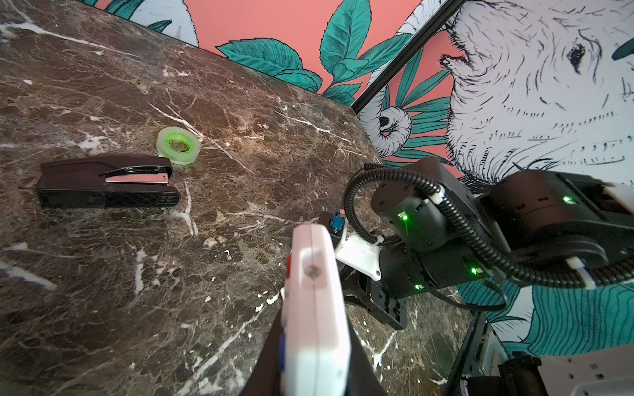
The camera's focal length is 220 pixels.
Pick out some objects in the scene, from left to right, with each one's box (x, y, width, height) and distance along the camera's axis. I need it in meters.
1. black stapler: [37, 155, 143, 53], 0.222 m
2. green tape roll: [156, 127, 45, 38], 0.293 m

